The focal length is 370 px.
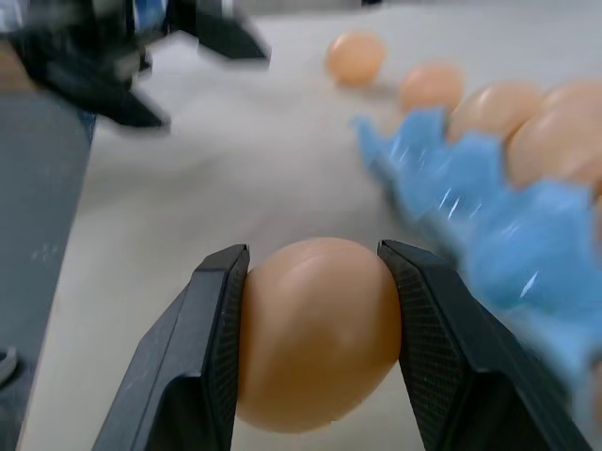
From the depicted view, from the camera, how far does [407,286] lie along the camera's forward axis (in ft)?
0.258

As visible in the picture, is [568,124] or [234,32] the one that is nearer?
[568,124]

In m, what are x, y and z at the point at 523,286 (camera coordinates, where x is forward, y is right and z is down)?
(0.128, 0.080, 0.022)

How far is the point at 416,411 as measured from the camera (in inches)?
2.88

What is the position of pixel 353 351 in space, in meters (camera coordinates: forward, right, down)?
(0.074, 0.012, 0.025)

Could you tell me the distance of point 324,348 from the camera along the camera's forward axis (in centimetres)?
7.3

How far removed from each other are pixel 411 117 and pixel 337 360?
161 millimetres

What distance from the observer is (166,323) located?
6.5 cm

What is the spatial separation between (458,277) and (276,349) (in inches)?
1.51

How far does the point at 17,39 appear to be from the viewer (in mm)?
169

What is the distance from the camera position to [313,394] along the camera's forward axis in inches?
2.88

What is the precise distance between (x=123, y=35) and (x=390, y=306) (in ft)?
0.677

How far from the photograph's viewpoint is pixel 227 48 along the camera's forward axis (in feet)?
0.675

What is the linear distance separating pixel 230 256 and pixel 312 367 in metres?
0.030

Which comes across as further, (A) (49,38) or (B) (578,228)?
(A) (49,38)

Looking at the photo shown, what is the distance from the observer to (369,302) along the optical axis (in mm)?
77

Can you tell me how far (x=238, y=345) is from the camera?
0.075m

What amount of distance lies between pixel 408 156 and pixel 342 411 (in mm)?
142

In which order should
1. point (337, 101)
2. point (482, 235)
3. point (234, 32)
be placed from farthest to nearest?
point (337, 101)
point (234, 32)
point (482, 235)

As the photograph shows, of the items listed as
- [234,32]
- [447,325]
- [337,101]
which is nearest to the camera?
[447,325]

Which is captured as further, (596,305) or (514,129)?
(514,129)

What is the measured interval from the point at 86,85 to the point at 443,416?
0.180 m

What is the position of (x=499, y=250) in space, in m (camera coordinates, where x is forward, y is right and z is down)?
(0.133, 0.074, 0.009)
